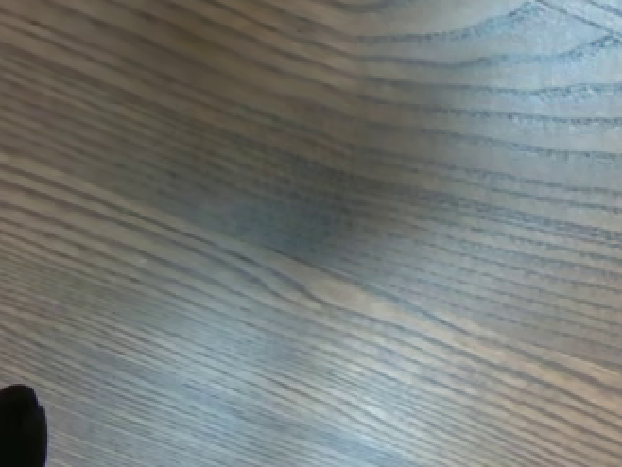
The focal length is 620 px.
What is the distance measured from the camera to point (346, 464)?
27.7cm

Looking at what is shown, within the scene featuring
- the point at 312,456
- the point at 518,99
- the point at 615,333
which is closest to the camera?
the point at 518,99

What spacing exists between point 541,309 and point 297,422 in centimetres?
11.5

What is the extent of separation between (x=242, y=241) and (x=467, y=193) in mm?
89

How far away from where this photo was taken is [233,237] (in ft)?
0.81

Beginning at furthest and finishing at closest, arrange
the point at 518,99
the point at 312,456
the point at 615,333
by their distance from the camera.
the point at 312,456 > the point at 615,333 > the point at 518,99

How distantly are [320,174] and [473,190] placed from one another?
0.06m

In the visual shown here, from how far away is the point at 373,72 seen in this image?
8.55 inches

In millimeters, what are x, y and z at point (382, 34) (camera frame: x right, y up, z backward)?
(26, 70, -212)

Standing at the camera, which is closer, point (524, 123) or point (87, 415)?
point (524, 123)

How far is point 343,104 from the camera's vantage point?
22.2cm

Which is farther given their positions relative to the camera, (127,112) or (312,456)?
(312,456)

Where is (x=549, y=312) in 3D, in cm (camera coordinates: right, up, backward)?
(9.6, -3.2, -24.1)

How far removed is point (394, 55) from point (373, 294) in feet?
0.31

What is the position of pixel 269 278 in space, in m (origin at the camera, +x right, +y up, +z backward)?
(-0.016, -0.018, -0.250)

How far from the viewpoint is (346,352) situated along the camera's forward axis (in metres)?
0.26

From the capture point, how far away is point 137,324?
264mm

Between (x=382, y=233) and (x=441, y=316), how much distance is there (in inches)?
1.68

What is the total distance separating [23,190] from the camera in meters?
0.25

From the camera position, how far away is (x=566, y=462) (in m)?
0.26

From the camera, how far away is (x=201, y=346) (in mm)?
264

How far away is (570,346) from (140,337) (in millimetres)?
178
